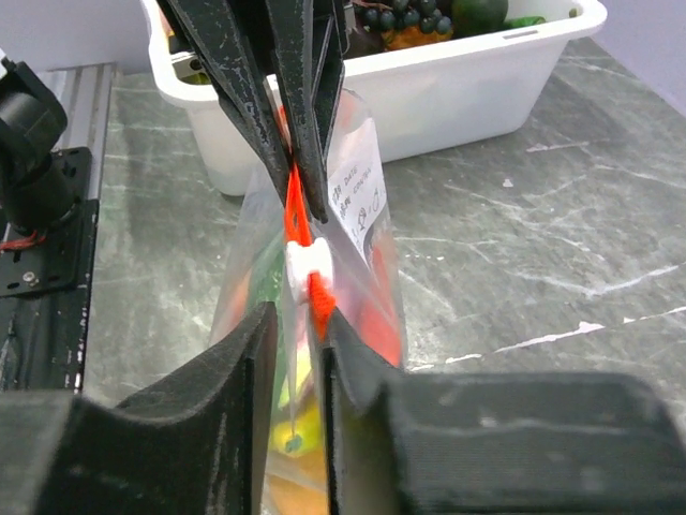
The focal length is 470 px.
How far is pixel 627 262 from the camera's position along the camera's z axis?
45.3cm

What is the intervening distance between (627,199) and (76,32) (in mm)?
713

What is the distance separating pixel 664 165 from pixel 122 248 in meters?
0.593

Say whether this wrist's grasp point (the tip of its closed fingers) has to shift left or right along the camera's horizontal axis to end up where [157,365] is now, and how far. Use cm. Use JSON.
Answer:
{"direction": "left", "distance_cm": 13.6}

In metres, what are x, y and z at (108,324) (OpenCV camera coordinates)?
(-0.203, 0.058, 0.390)

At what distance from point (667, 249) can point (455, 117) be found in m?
0.241

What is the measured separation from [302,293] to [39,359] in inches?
13.13

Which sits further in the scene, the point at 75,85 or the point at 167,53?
the point at 75,85

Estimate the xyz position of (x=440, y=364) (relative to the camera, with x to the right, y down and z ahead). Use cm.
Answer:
(7.7, 8.6, 38.1)

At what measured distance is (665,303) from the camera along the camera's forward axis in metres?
0.427

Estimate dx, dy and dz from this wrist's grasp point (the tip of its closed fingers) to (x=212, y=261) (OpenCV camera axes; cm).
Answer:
(-10.9, -1.4, 28.7)

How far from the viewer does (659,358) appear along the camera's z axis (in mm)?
392

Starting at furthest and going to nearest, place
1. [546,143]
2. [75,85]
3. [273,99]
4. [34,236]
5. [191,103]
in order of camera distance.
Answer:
[75,85], [546,143], [34,236], [191,103], [273,99]

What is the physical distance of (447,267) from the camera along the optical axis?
0.441 meters

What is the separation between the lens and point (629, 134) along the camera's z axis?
0.574 m

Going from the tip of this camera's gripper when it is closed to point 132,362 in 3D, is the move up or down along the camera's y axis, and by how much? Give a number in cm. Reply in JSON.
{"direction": "down", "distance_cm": 6.7}

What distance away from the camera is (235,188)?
467 mm

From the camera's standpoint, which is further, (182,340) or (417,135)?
(417,135)

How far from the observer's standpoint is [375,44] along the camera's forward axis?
0.494 m

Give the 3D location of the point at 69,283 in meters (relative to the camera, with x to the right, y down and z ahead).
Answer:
(-0.248, 0.024, 0.403)

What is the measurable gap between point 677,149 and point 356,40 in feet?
1.295

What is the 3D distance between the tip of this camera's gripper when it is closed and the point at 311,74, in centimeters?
7.8

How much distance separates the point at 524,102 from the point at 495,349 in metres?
0.284

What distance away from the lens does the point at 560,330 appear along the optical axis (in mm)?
405

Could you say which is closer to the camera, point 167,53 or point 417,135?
point 167,53

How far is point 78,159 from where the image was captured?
1.657 ft

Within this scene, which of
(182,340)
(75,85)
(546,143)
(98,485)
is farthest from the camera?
(75,85)
